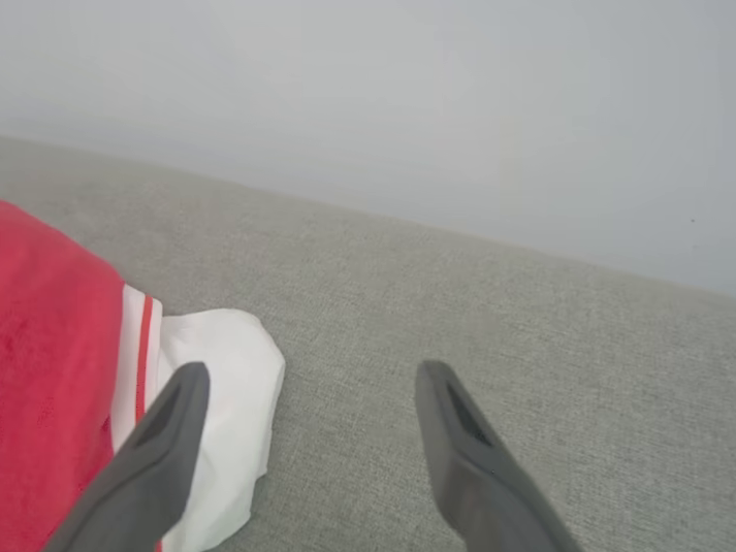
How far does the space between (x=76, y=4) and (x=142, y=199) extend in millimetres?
235

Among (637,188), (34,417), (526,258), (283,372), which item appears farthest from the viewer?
(637,188)

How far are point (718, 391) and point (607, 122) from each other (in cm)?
22.1

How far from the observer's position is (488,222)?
1.604 ft

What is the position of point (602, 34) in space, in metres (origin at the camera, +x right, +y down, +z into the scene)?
(0.159, -0.165, 0.371)

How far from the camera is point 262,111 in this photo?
471 mm

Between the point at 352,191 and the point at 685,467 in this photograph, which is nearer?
the point at 685,467

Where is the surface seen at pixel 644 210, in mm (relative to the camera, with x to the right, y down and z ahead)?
(224, -53, 447)

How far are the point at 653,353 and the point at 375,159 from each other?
279mm

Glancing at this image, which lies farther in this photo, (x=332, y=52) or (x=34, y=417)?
(x=332, y=52)

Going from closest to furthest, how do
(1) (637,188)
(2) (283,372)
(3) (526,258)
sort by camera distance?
(2) (283,372), (3) (526,258), (1) (637,188)

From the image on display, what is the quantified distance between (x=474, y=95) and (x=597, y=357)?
0.766ft

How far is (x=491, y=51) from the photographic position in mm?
394

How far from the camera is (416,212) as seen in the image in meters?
0.50

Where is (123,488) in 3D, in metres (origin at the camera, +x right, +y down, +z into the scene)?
(-0.036, 0.032, 0.071)

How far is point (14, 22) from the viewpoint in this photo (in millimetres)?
470

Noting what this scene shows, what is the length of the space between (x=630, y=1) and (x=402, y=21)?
5.94 inches

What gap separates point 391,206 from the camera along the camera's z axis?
50.3cm

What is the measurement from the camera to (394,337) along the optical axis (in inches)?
10.80

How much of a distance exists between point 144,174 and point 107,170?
34 mm

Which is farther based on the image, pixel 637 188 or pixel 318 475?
pixel 637 188

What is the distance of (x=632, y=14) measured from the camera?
1.179ft

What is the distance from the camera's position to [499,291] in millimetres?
311
